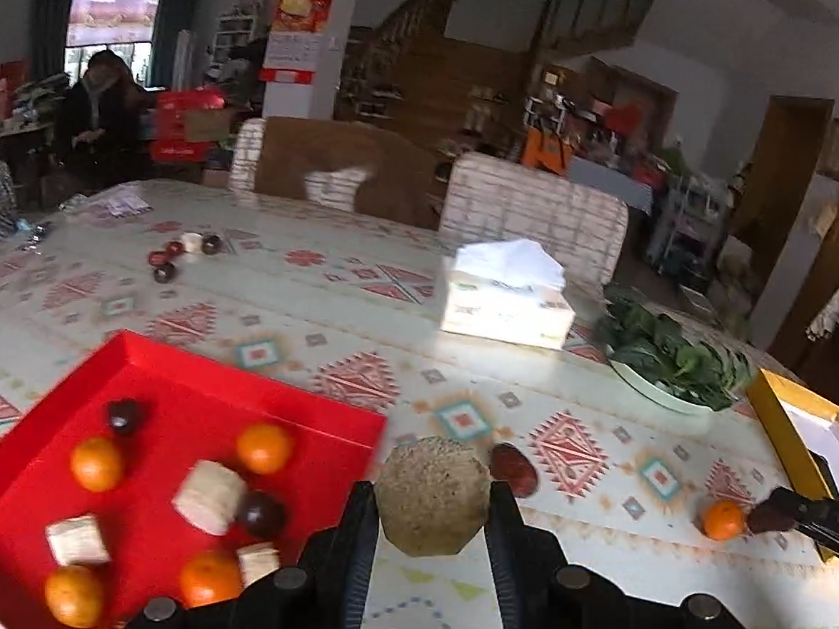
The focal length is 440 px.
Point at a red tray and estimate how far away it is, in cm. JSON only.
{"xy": [163, 363], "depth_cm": 30.1}
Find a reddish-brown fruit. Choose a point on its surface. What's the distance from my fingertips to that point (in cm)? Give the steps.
Where the fingertips would meet: pixel (430, 493), depth ≈ 13.1 cm
Reddish-brown fruit: pixel (514, 470), depth ≈ 29.4 cm
Ahead = object depth - fingertip depth = 29.4 - 13.1 = 16.3 cm
Right of the fingertips ≈ 5.7 cm
Down from the fingertips ≈ 2.7 cm
Total distance = √(ahead² + right² + down²) = √(16.3² + 5.7² + 2.7²) = 17.5 cm
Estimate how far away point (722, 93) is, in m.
3.120
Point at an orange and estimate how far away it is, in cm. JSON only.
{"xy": [723, 520], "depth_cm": 29.1}
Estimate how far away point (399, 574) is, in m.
0.237
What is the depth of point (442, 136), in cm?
322.9
